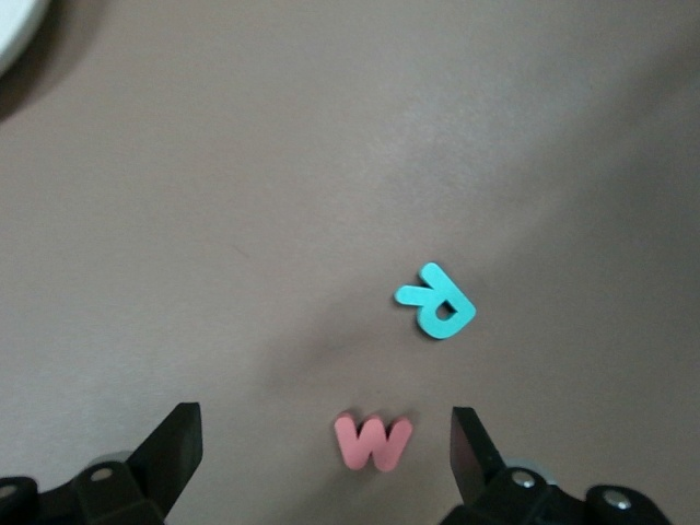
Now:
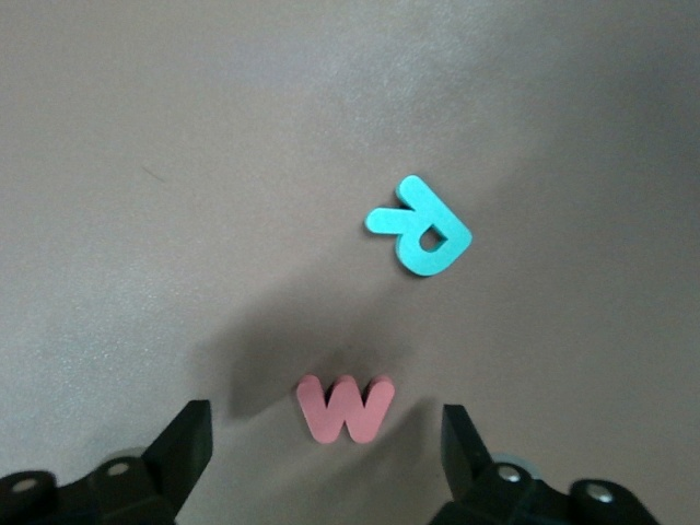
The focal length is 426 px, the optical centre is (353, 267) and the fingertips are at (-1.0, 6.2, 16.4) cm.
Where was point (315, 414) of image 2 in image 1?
[348, 445]
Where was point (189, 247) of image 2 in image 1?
[261, 307]
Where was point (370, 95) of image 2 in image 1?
[402, 202]
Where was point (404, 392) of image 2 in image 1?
[420, 431]
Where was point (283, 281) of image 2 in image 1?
[330, 337]
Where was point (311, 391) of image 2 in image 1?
[345, 426]
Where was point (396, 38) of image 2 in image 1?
[423, 164]
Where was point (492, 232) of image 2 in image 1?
[492, 308]
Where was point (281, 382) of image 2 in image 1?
[321, 417]
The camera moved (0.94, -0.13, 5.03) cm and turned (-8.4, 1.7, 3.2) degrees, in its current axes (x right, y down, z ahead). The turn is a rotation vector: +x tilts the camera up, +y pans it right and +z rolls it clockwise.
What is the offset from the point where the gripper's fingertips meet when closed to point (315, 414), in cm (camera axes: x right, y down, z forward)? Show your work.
Match in image 1: (348, 445)
Lens distortion: small
Corrected for the turn = (348, 445) rotated by (8.4, -1.7, -3.2) degrees = (344, 376)
Disparity in y = 376 - 414 = -38 px
Pixels from centre = 376 - 267 = 109 px
Depth = (focal length · move down - pixels from centre · move ahead) / disparity = (426 · (-0.13) - 109 · 5.03) / (-38) = (-55.38 - 548.27) / (-38) = -603.65 / (-38) = 15.9 cm
Right of the camera = (x - centre x) · depth / focal length = (315 - 353) · 15.9 / 426 = -1.4 cm
Down from the camera = (y - centre y) · depth / focal length = (414 - 267) · 15.9 / 426 = 5.5 cm
Offset = (right, down, depth) - fingertips = (-1.4, 5.5, 15.9) - (-1.0, 6.2, 16.4) = (-0.4, -0.7, -0.5) cm
Between the fingers? yes
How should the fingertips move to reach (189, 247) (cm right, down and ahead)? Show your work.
Match in image 1: (261, 307)
Lens distortion: small
Corrected for the turn = (261, 307) rotated by (8.4, -1.7, -3.2) degrees = (249, 250)
Disparity in x = 249 - 189 = 60 px
Pixels from centre = 249 - 353 = -104 px
Depth = (focal length · move right - pixels from centre · move ahead) / disparity = (426 · 0.94 - (-104) · 5.03) / 60 = (400.44 - (-523.12)) / 60 = 923.56 / 60 = 15.4 cm
Right of the camera = (x - centre x) · depth / focal length = (189 - 353) · 15.4 / 426 = -5.9 cm
Down from the camera = (y - centre y) · depth / focal length = (247 - 267) · 15.4 / 426 = -0.7 cm
Offset = (right, down, depth) - fingertips = (-5.9, -0.7, 15.4) - (-1.0, 6.2, 16.4) = (-4.9, -6.9, -1.0) cm
Between the fingers? no
